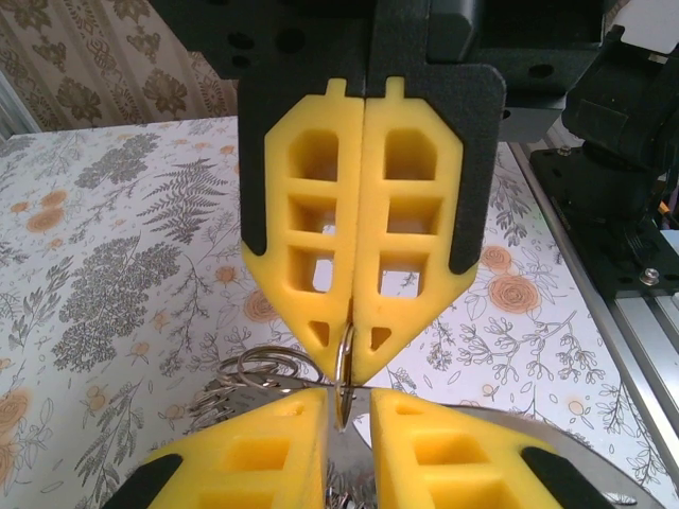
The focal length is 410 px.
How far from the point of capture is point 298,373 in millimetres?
299

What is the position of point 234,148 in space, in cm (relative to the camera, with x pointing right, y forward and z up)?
(-14.0, 53.4, 13.7)

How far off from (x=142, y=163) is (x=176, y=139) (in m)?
0.063

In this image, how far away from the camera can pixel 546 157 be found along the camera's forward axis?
44.1 centimetres

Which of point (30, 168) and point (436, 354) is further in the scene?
point (30, 168)

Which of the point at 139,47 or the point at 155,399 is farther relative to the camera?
the point at 139,47

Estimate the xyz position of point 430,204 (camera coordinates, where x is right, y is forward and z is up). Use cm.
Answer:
(1.8, 8.5, 1.1)

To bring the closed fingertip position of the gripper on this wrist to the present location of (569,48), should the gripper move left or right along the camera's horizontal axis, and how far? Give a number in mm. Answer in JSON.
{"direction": "right", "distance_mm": 51}

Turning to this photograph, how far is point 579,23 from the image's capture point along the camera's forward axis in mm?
95

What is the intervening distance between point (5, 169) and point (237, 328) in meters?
0.467

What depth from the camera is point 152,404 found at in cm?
29.5

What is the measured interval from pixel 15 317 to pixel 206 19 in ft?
1.299

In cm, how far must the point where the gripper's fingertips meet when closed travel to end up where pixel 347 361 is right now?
1.0

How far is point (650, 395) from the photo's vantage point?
266 mm

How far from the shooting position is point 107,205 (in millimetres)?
472

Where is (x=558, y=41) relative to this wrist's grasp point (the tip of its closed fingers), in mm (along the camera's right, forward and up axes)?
(48, 2, 84)

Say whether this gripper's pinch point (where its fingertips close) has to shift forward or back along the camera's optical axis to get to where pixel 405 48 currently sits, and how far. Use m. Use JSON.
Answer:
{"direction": "back", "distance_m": 0.017}

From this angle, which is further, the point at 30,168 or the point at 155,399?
the point at 30,168

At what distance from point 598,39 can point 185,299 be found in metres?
0.344

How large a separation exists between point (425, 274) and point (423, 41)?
0.045 metres

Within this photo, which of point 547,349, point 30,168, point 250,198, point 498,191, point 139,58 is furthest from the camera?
point 139,58

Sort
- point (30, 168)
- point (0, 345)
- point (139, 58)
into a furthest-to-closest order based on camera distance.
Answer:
point (139, 58)
point (30, 168)
point (0, 345)

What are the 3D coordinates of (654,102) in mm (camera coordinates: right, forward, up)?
(204, 268, 100)

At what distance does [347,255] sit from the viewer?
0.287 ft

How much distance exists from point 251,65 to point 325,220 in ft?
0.142

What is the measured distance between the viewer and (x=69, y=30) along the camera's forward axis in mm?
571

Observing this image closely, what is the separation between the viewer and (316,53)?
82 mm
